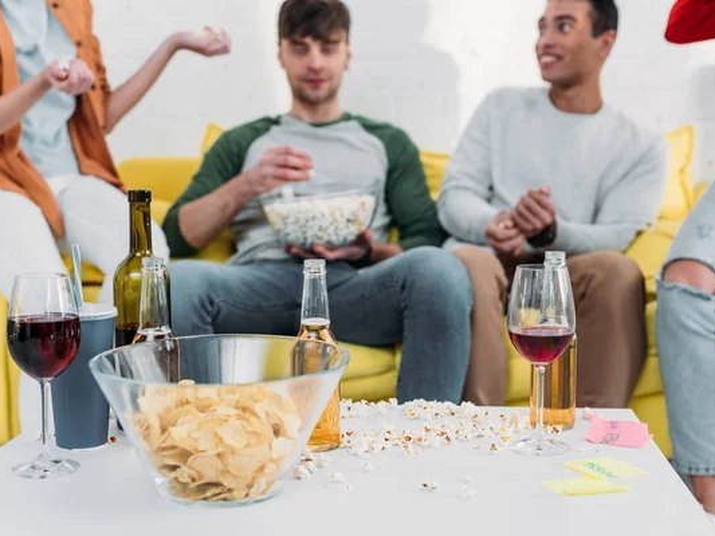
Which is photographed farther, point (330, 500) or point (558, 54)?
point (558, 54)

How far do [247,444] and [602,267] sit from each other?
1383 mm

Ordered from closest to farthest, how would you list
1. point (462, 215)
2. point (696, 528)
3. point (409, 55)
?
point (696, 528) → point (462, 215) → point (409, 55)

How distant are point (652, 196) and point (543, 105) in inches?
17.0

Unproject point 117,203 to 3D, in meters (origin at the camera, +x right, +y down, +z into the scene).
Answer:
(-0.66, -0.18, 2.36)

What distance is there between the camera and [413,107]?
279 centimetres

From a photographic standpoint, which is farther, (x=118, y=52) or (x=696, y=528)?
(x=118, y=52)

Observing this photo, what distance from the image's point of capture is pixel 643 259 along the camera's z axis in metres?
2.23

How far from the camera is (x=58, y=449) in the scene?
107 cm

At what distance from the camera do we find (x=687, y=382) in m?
1.79

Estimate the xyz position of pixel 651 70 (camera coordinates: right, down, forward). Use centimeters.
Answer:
(95, -64, 279)

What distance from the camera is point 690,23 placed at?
2165 mm

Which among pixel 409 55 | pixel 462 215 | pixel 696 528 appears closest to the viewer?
pixel 696 528

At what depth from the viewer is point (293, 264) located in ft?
7.05

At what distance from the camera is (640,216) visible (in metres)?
2.26

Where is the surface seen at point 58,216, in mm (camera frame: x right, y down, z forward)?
(-799, -138, 2298)

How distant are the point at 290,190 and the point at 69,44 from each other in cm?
81

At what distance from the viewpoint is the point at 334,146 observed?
8.00ft

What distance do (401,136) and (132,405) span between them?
1.76 meters

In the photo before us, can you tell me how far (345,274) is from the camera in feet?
6.84

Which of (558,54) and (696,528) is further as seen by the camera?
(558,54)

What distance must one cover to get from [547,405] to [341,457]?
1.05 feet

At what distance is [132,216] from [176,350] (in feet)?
0.94
